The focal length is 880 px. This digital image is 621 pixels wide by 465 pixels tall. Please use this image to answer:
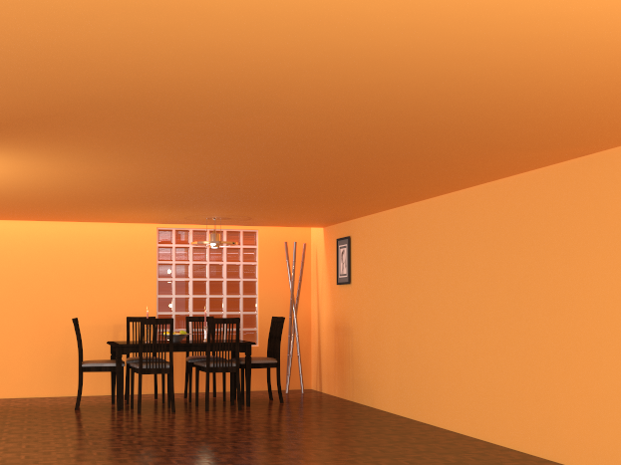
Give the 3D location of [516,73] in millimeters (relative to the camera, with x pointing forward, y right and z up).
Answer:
(3143, 723, 557)

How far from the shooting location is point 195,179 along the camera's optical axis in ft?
18.7

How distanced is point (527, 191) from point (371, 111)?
2.01m

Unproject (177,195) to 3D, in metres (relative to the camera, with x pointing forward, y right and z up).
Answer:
(6.51, -0.98, 0.27)

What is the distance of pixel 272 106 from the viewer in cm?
363

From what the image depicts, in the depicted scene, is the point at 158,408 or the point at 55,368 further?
the point at 55,368

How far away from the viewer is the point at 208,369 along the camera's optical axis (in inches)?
297

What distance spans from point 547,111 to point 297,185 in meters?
2.51

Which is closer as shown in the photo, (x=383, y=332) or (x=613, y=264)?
(x=613, y=264)

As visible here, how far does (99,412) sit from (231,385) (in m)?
1.22

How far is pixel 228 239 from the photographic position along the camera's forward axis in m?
9.37

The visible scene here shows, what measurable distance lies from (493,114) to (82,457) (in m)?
3.14

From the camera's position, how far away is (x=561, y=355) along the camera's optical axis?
16.4 feet

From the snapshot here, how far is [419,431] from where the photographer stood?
6258 mm

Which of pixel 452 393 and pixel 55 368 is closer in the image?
pixel 452 393

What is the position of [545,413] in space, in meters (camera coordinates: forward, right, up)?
(5.15, 1.38, -1.06)

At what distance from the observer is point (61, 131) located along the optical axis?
4130 mm

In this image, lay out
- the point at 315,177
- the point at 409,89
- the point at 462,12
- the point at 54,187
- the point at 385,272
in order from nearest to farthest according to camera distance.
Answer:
the point at 462,12, the point at 409,89, the point at 315,177, the point at 54,187, the point at 385,272

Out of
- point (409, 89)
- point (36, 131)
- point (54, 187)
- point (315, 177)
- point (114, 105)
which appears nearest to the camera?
point (409, 89)

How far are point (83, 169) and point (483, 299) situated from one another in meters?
2.71

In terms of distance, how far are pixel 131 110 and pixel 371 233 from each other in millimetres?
4441

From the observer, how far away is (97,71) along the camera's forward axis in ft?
10.1

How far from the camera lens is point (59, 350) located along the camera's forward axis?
8735 millimetres
